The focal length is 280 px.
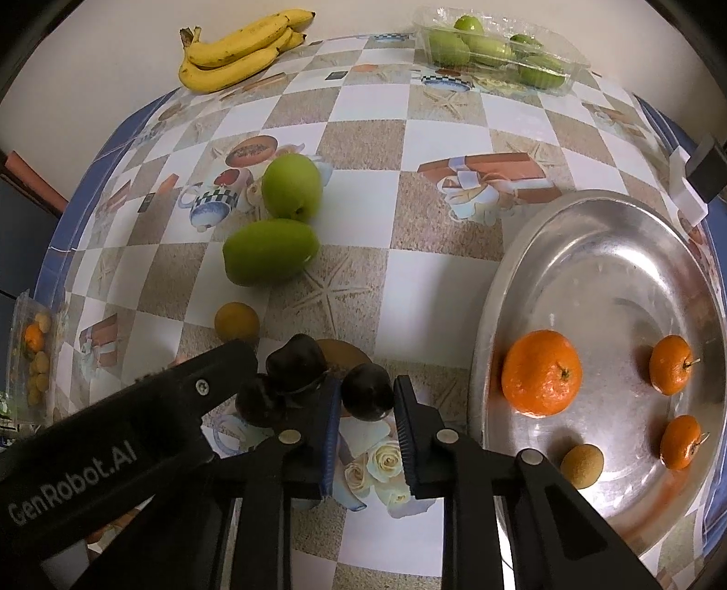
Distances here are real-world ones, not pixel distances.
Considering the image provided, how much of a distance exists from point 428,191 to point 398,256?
0.052 metres

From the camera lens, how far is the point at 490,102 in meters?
0.196

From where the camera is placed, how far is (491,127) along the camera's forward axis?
0.184m

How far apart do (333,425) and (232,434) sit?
0.297ft

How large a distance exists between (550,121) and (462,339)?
0.228 metres

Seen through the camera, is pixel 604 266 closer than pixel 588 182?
Yes

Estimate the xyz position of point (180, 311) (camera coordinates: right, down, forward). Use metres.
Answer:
(-0.132, 0.010, 0.172)

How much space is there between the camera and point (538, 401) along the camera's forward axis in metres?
0.095

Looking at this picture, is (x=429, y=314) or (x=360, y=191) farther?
(x=360, y=191)

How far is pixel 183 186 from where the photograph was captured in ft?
0.715

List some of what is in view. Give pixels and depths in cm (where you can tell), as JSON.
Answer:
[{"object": "black adapter", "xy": [707, 169]}, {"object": "steel tray", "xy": [618, 253]}, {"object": "small brown fruit", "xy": [582, 465], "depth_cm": 8.7}]

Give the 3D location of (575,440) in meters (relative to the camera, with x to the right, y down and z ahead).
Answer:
(0.118, 0.078, 0.107)

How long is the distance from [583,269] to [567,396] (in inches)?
3.43

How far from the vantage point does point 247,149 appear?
0.216 meters

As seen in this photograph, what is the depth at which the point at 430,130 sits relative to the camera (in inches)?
7.45

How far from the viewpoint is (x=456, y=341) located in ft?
0.453

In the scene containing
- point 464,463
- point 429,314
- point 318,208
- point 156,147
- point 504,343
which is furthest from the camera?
point 156,147

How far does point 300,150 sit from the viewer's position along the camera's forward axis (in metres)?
0.203
